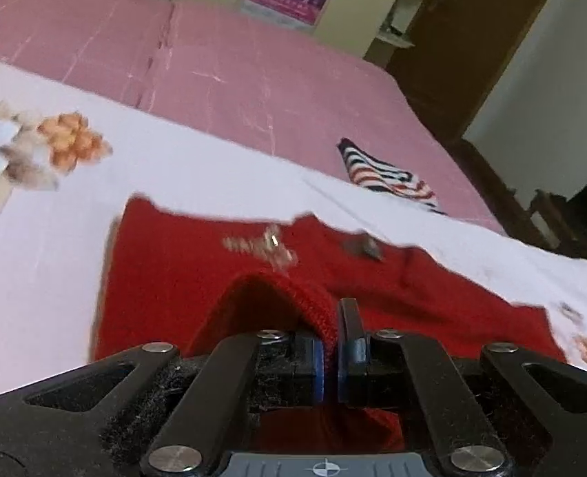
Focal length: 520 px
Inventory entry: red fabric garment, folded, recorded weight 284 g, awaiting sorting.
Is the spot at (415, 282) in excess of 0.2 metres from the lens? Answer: Yes
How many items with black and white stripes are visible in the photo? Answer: One item
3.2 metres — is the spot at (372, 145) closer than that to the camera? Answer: Yes
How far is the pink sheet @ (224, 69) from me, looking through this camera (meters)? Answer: Roughly 1.35 metres
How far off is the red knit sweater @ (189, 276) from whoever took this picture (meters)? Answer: Roughly 0.35 metres
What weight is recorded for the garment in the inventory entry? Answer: 284 g
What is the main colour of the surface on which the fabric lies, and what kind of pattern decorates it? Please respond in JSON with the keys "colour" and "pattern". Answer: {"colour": "white", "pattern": "floral"}
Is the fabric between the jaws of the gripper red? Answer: Yes, it is.
